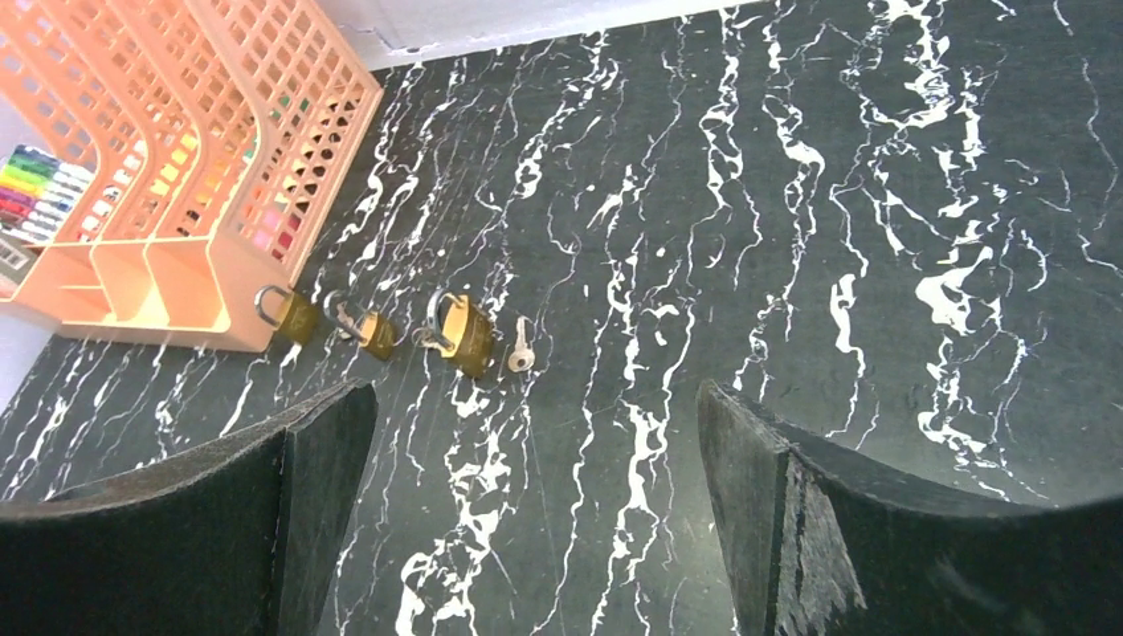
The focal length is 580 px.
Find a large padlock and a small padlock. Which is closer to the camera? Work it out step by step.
Large padlock: at (461, 337), depth ≈ 38.6 cm
Small padlock: at (376, 331), depth ≈ 43.9 cm
Compare the depths: 38.6 < 43.9
Answer: large padlock
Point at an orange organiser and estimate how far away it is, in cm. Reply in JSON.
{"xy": [204, 98], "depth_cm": 54.1}
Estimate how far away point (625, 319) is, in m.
0.39
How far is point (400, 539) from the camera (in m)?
0.38
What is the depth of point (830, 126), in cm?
40.6
